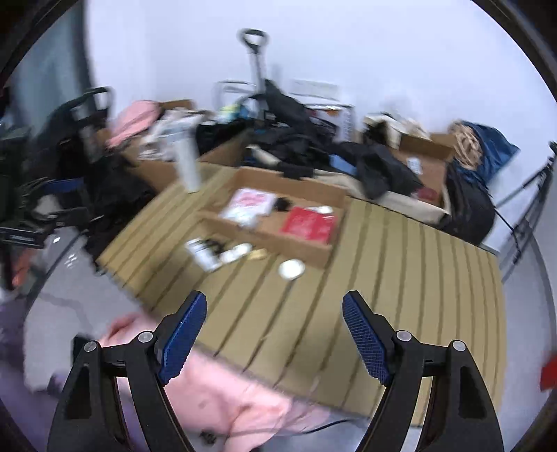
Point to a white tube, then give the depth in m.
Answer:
[202, 254], 0.449 m

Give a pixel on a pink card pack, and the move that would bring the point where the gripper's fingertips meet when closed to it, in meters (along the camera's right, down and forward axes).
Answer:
[249,203], offset (-0.068, -0.121, 0.431)

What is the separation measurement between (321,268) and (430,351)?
384 mm

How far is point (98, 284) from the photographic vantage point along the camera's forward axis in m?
0.933

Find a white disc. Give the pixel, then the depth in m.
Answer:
(291, 268), 0.428 m

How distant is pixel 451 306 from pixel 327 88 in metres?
1.021

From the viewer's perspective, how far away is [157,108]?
3.595 feet

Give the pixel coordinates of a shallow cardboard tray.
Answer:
(339, 212)

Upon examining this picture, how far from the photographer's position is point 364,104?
808mm

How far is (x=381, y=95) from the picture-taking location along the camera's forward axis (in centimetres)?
73.8

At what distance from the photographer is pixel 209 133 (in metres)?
0.806

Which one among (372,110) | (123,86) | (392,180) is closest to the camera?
(392,180)

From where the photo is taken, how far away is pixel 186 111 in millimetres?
793

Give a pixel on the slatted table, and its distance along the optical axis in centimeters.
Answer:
(418, 278), 41.1 centimeters

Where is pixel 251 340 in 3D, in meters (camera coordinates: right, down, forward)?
(-0.042, 0.187, 0.348)

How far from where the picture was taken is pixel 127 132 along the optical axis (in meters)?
1.044

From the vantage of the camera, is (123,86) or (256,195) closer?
(256,195)

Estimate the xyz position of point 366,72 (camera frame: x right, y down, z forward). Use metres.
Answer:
(0.415, -0.741, 0.693)

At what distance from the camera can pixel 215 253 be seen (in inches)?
18.59

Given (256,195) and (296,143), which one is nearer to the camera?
(256,195)

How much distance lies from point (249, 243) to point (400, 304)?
359 millimetres

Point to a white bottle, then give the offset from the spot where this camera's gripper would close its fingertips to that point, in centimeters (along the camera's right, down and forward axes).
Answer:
(188, 163), offset (-25.3, -24.7, 43.7)

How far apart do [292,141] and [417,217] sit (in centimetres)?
50.8
